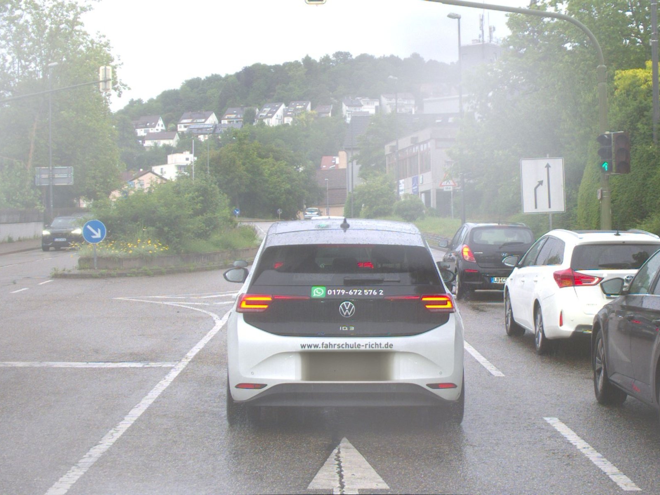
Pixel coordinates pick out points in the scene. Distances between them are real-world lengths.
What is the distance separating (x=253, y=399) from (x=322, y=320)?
741 millimetres

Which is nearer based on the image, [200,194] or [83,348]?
[83,348]

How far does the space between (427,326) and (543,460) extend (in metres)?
1.23

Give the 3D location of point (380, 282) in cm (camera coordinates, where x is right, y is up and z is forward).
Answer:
(36, -24, 985)

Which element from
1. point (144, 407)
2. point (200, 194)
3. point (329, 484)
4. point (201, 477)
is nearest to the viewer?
point (201, 477)

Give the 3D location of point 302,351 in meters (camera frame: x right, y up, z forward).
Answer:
(-0.19, -0.71, 9.70)

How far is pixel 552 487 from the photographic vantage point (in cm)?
827

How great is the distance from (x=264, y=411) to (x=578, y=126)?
3571 centimetres

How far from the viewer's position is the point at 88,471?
28.4 ft

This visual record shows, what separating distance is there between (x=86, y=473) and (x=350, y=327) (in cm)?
212

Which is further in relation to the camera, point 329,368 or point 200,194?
point 200,194

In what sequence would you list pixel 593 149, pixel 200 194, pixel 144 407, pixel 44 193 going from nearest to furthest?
pixel 144 407, pixel 200 194, pixel 593 149, pixel 44 193

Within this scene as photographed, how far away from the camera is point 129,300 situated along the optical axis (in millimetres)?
25993

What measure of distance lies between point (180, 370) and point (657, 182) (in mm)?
19575

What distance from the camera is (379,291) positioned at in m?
9.75

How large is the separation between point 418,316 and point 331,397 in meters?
0.82

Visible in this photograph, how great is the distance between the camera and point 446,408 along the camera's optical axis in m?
9.79

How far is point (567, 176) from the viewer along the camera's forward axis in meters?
40.8

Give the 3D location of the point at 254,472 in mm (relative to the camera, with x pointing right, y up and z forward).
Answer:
(-510, -1499, 9509)

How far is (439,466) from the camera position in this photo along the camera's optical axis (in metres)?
9.22

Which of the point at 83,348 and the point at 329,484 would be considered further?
the point at 83,348

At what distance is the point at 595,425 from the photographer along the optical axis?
10.8 m

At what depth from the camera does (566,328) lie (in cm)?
1554
